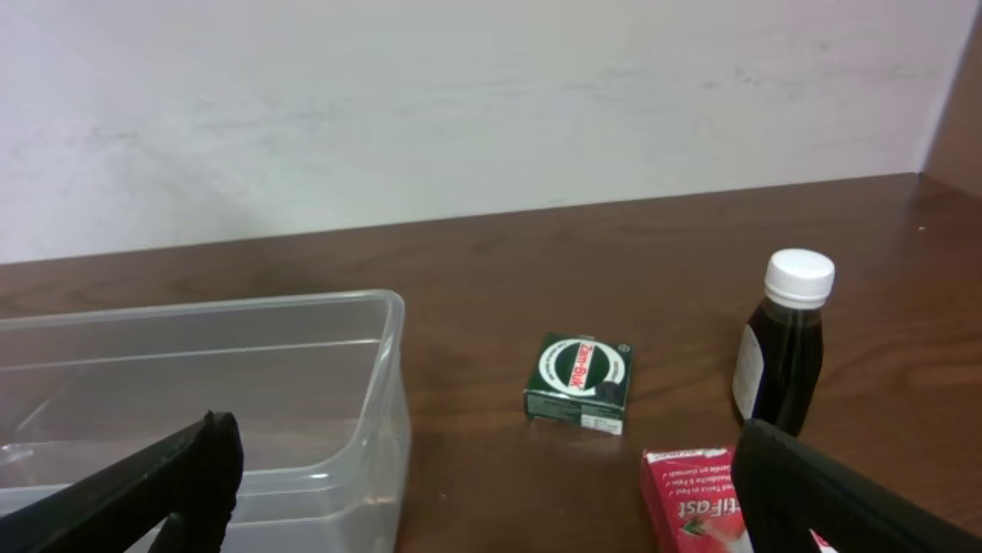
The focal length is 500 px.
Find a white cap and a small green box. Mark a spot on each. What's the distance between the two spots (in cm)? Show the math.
White cap: pixel (800, 277), depth ≈ 24.8 cm
Small green box: pixel (577, 384), depth ≈ 31.5 cm
Offset in the image plane ≈ 12.1 cm
Depth offset = 31.5 − 24.8 = 6.7 cm
Distance = √(offset in the image plane² + depth offset²) = √(12.1² + 6.7²) = 13.8 cm
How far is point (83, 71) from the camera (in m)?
0.51
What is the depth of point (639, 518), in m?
0.26
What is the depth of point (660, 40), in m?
0.52
